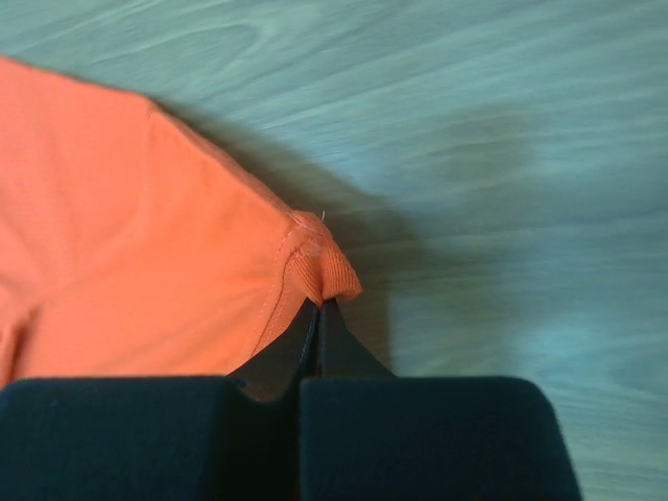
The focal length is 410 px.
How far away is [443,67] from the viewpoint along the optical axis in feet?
0.52

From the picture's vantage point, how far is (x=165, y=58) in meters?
0.20

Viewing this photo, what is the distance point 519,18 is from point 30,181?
0.28 meters

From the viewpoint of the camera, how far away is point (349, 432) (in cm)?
3.1

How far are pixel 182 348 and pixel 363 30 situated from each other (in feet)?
0.60

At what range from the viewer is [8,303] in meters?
0.28

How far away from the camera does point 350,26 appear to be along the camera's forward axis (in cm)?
16.7

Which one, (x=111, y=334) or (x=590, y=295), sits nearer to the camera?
(x=590, y=295)

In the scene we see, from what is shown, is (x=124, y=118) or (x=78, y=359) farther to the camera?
(x=78, y=359)

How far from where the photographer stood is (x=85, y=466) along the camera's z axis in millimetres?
30

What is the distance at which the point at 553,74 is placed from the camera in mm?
146

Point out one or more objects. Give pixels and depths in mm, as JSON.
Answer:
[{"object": "t-shirt", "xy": [157, 230], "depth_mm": 219}]

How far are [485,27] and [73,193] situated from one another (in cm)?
23.5

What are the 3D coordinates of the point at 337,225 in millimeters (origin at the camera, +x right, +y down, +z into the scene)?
(1, -12, 185)

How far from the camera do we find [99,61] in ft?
0.70

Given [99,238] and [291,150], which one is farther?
[99,238]

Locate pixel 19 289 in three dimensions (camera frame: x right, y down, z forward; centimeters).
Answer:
(-21.5, 2.4, 27.7)

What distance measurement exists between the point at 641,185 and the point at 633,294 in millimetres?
40
